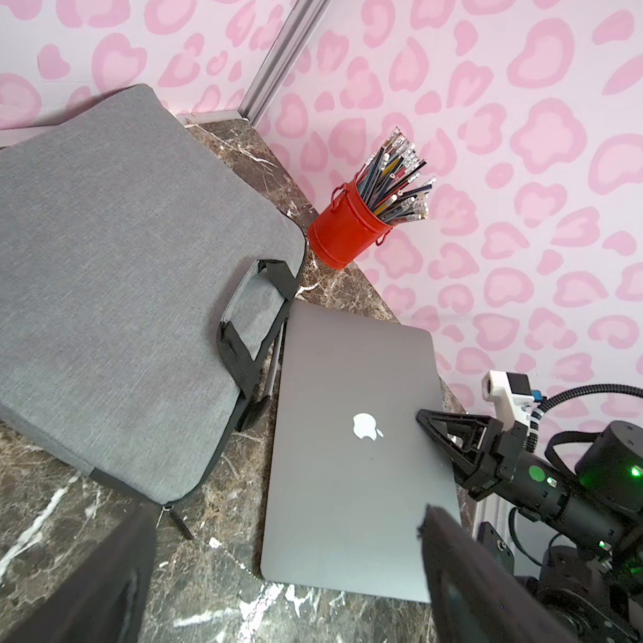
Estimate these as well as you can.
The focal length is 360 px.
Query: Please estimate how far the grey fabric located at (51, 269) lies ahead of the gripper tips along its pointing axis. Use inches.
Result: 9.1 inches.
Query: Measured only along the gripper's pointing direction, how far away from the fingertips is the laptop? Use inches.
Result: 8.9 inches.
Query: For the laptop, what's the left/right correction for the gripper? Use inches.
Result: 3.1 inches right.
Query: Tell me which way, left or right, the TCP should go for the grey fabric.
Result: Left.
